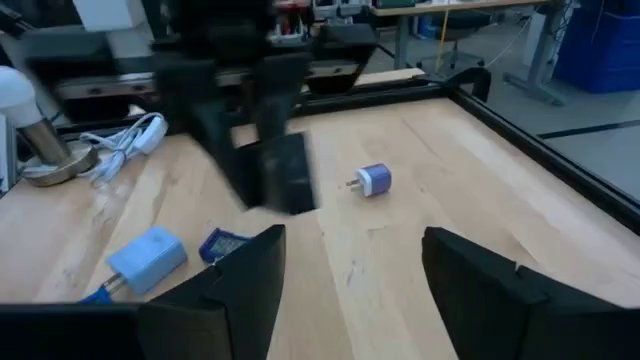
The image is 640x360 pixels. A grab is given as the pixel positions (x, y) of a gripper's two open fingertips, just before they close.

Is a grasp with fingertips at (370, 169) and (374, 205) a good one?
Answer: Yes

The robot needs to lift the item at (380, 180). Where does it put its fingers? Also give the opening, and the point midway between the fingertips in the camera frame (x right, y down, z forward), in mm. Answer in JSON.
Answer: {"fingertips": [[346, 185], [401, 188]], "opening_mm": 67, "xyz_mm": [63, 6, 393]}

